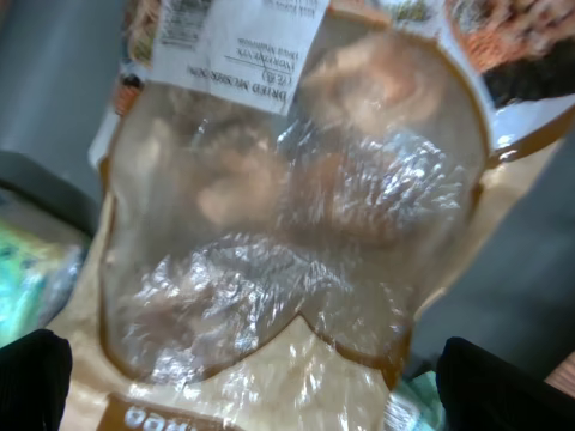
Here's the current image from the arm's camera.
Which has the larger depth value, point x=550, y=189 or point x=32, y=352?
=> point x=550, y=189
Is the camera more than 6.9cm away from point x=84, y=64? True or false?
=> true
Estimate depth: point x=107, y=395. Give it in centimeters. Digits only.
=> 12.8
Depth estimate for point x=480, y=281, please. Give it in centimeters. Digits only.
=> 15.9
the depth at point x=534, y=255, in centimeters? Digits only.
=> 15.6
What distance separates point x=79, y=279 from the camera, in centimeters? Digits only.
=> 14.7
